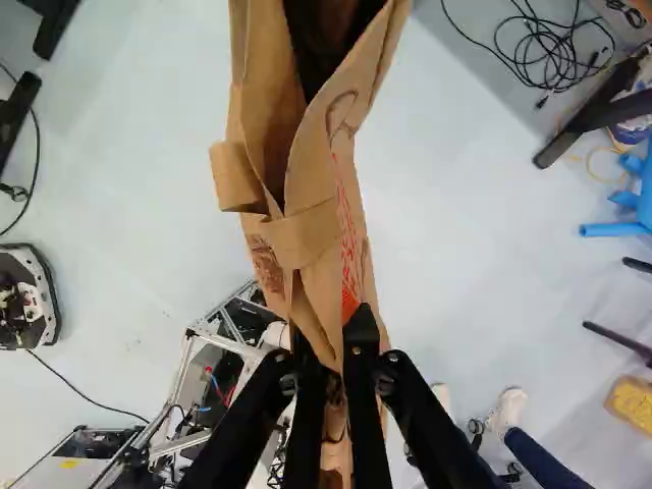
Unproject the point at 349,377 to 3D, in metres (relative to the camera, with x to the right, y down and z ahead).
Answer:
(0.007, 0.057, 0.113)

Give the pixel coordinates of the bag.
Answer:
(315,223)

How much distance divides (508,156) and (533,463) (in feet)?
4.374

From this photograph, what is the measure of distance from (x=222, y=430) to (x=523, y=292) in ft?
4.818

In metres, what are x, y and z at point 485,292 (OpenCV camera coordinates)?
(0.742, 0.187, 1.193)

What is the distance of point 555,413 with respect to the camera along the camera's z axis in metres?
1.304

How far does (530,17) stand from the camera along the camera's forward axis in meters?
0.948

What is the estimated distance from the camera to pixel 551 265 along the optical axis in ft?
3.785

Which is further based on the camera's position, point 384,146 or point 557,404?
point 557,404

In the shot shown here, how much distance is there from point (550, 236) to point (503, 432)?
1023mm

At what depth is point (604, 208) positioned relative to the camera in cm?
109.2

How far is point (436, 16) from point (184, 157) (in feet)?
4.023

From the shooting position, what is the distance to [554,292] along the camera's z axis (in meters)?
1.181

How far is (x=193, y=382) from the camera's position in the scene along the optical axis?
0.750 metres

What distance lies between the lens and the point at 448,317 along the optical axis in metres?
1.225

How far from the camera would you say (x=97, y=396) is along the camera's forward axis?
1343 mm

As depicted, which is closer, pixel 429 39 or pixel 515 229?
pixel 429 39
